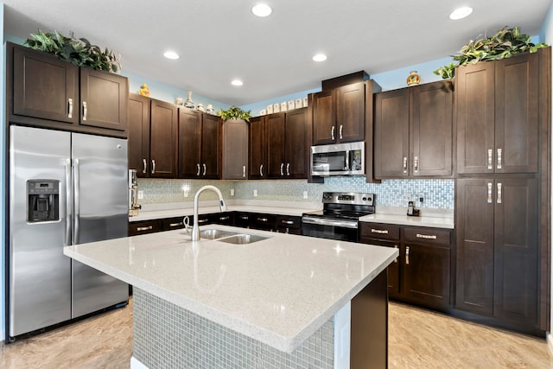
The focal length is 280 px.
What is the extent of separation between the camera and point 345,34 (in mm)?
2680

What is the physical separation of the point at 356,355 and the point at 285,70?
10.5 ft

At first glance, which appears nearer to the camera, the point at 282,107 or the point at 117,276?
the point at 117,276

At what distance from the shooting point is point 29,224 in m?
2.31

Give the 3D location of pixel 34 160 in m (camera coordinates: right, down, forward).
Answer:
(-2.01, -0.20, 2.33)

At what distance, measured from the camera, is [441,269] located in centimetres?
274

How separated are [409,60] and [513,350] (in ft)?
9.69

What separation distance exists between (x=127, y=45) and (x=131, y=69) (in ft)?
2.27

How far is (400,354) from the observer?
2123mm

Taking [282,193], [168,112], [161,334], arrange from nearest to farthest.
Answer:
[161,334]
[168,112]
[282,193]

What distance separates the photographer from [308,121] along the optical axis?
3867 millimetres

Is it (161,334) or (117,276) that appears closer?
(117,276)

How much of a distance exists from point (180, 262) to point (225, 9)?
2049mm

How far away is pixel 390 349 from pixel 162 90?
4119mm

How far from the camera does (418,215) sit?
327 cm

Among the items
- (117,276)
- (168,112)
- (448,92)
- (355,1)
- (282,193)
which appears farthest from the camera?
(282,193)

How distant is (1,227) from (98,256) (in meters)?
1.53

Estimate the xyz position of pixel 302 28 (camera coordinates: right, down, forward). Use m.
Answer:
(0.24, -1.44, 2.57)

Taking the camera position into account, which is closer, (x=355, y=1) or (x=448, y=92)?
(x=355, y=1)

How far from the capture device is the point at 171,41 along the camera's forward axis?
2807 mm

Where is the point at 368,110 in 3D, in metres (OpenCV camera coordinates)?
(1.10, -0.89, 3.34)

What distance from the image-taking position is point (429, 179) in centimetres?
313

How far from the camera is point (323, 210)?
13.1ft
